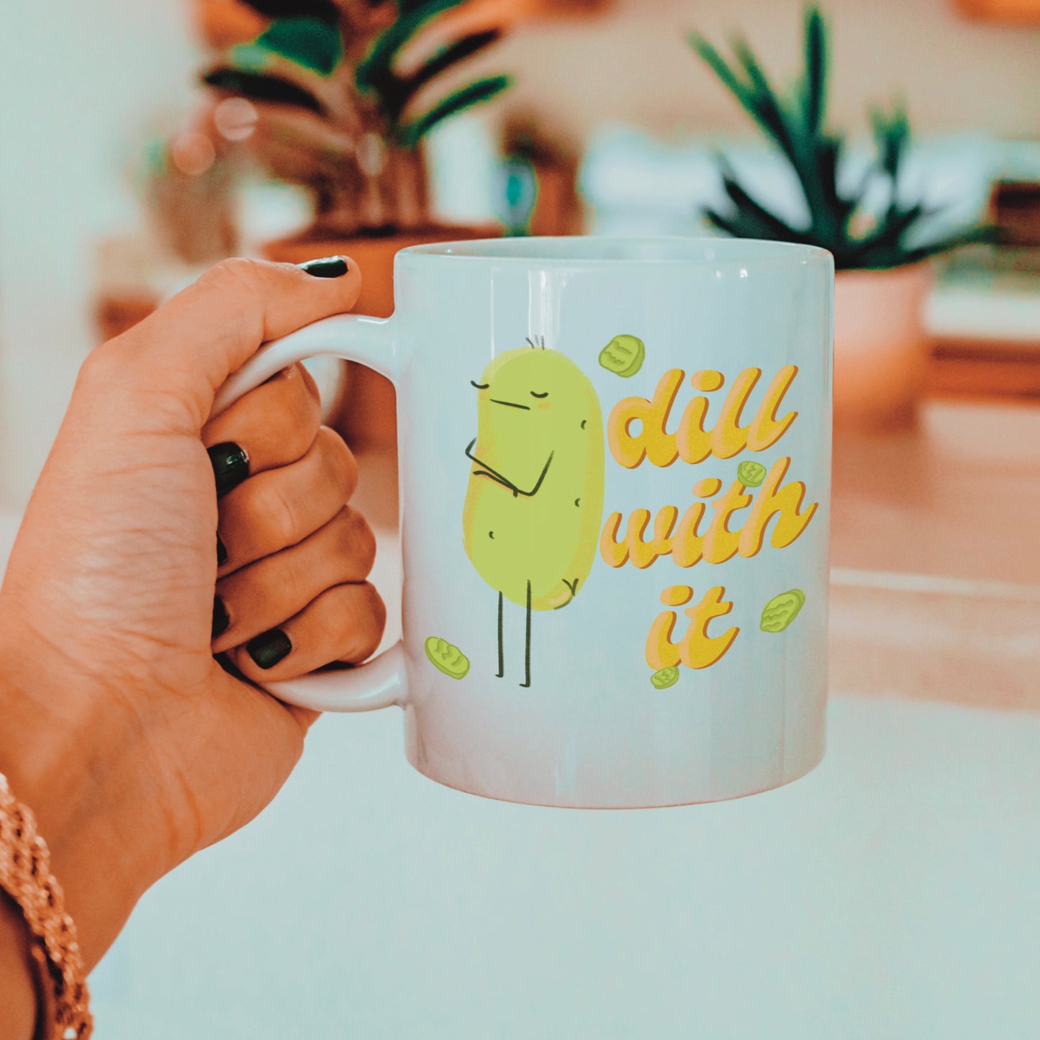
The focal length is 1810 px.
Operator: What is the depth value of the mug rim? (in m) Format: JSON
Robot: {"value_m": 0.358}
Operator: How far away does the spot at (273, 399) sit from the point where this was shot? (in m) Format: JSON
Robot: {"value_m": 0.352}
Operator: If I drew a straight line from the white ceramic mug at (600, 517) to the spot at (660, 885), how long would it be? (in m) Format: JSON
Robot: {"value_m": 0.103}
